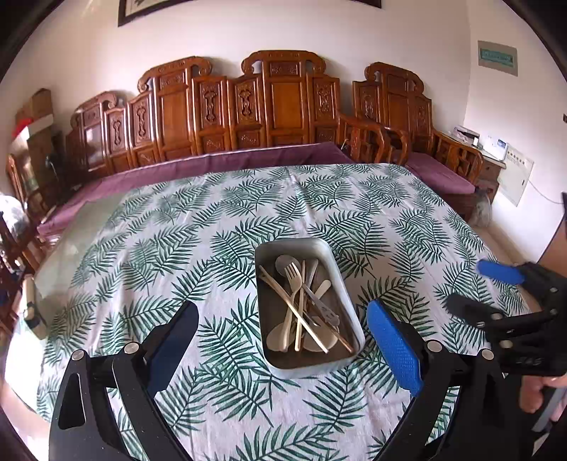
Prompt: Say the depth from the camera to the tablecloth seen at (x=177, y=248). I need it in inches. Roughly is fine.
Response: 17 in

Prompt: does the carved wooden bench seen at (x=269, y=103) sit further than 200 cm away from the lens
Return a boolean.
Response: false

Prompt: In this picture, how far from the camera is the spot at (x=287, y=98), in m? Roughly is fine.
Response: 1.13 m

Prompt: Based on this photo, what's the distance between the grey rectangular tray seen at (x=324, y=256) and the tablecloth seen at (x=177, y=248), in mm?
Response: 302 mm

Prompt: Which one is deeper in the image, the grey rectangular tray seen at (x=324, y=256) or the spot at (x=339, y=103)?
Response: the spot at (x=339, y=103)

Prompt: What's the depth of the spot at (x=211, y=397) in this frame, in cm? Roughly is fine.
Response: 22 cm

